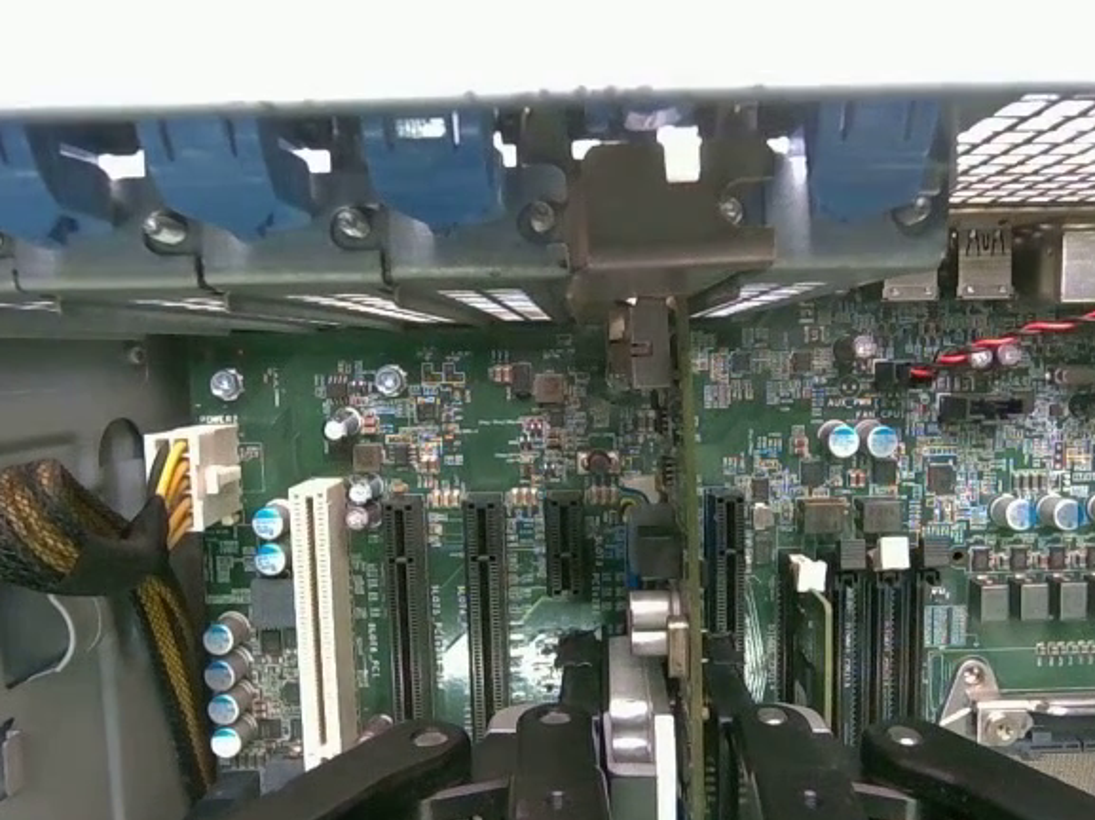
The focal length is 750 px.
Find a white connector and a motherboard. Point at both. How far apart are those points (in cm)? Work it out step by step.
White connector: pixel (213, 443), depth ~ 17.5 cm
Motherboard: pixel (963, 545), depth ~ 19.5 cm
Difference across the image ~ 18.8 cm
Depth difference = 19.5 - 17.5 = 2.0 cm
Distance = sqrt(difference across the image**2 + depth difference**2) = sqrt(18.8**2 + 2.0**2) = 18.9 cm
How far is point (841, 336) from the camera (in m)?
0.191
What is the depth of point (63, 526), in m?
0.125
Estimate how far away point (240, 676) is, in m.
0.191
